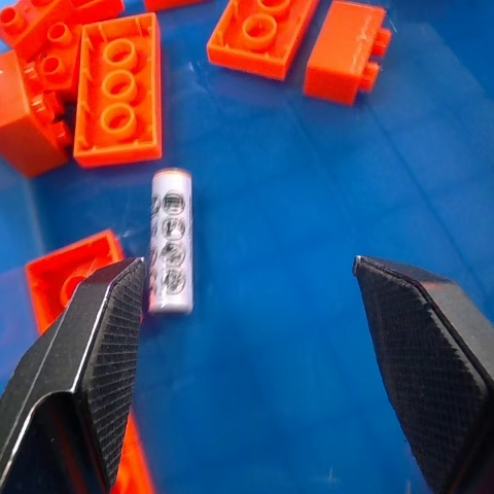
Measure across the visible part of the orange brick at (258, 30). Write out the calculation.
True span ~ 3.0 cm
Edge pixels: (219, 21), (299, 40)
Apparent span = sqrt((299 - 219)**2 + (40 - 21)**2) = 82 px
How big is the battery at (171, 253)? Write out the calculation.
True span ~ 4.7 cm
Edge pixels: (171, 168), (171, 312)
Apparent span = 312 - 168 = 144 px
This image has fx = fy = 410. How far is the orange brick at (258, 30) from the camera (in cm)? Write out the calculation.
Depth = focal length * true span / apparent span = 410 * 3.0 / 82 = 15.0 cm
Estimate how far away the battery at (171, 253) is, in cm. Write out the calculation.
Depth = focal length * true span / apparent span = 410 * 4.7 / 144 = 13.4 cm
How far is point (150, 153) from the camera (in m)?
0.143
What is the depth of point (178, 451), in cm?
11.7
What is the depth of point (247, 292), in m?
0.132
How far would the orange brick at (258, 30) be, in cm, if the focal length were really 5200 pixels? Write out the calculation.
Depth = focal length * true span / apparent span = 5200 * 3.0 / 82 = 190.2 cm
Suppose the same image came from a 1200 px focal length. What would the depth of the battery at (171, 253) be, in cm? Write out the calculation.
Depth = focal length * true span / apparent span = 1200 * 4.7 / 144 = 39.2 cm
